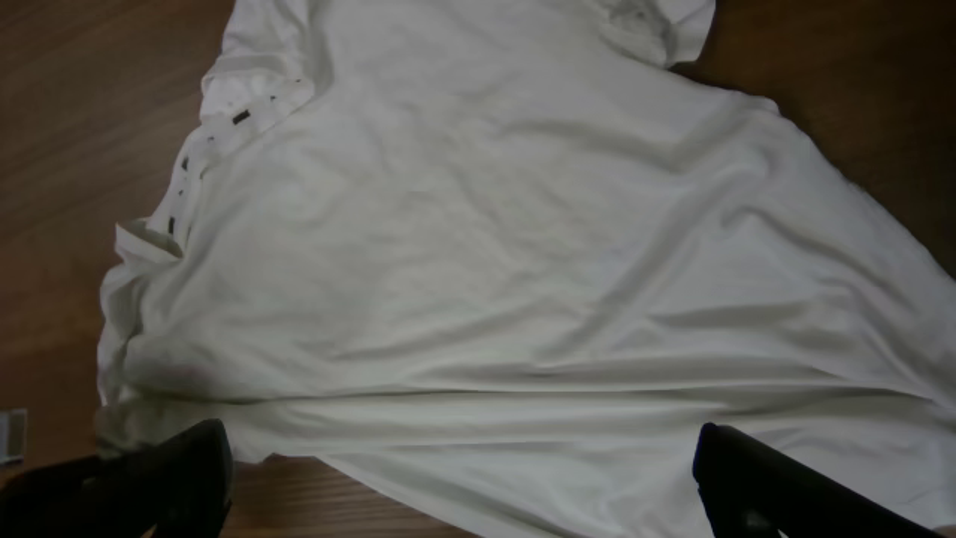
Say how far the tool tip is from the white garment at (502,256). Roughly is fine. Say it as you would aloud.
Twenty-four centimetres.
